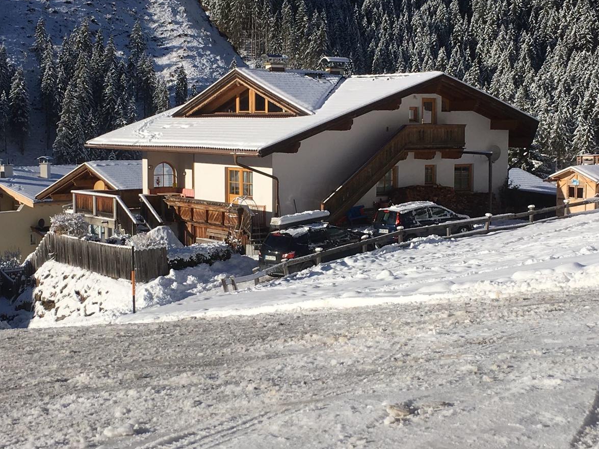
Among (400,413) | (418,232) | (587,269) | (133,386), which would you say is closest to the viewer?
(400,413)

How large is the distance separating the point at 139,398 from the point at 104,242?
17023 mm

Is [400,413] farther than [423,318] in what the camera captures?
No

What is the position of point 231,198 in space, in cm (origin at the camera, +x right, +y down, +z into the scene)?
(-274, -105, 2793)

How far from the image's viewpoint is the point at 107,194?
1141 inches

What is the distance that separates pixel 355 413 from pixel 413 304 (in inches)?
234

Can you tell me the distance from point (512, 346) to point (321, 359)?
2.30m

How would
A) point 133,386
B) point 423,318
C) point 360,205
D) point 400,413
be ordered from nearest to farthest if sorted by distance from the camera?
point 400,413 → point 133,386 → point 423,318 → point 360,205

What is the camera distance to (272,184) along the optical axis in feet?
85.1

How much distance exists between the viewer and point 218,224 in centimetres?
2691

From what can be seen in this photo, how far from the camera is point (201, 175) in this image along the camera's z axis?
96.7 ft

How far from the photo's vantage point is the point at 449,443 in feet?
18.1

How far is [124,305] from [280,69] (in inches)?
642

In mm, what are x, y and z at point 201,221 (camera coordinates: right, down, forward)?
(-3953, -103, 27958)

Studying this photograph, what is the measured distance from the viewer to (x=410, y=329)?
31.8ft

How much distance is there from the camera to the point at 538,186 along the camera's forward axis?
132 ft

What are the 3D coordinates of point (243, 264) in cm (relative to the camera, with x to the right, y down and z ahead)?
(-194, 138, 2412)

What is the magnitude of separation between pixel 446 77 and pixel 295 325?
70.2 feet

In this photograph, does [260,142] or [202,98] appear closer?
[260,142]

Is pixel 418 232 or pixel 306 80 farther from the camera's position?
pixel 306 80

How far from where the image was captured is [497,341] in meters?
8.60

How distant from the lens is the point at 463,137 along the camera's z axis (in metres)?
29.7

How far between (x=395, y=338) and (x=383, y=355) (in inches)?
35.6
